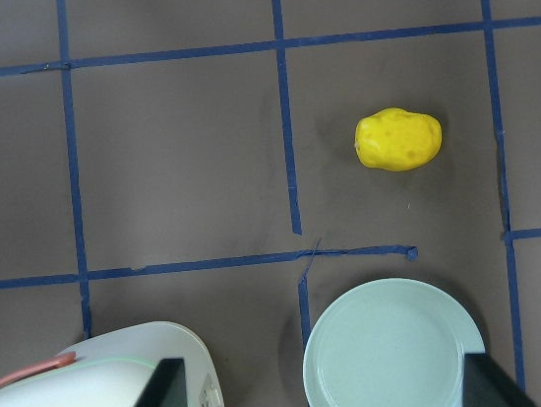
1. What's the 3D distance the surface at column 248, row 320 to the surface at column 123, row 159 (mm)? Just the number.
230
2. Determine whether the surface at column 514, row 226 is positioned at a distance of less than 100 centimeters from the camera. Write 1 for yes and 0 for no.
1
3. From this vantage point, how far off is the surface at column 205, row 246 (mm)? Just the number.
518
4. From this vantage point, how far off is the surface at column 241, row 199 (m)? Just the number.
0.516
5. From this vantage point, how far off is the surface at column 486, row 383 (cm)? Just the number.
12.7
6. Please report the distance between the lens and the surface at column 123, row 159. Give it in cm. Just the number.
52.0
